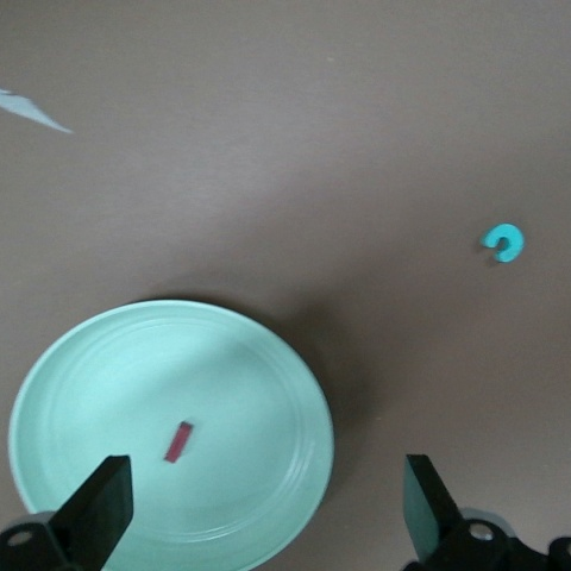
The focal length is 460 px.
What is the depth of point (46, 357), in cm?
26.9
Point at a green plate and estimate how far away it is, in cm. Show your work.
Location: (236, 380)
Edges: (8, 435), (333, 435)
Size in the image = 333 - 8 = 325 px
True size ≈ 19.7 cm
Distance from the camera = focal length · true size / size in the image = 460 · 19.7 / 325 = 27.9 cm
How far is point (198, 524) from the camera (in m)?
0.316
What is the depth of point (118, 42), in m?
0.262
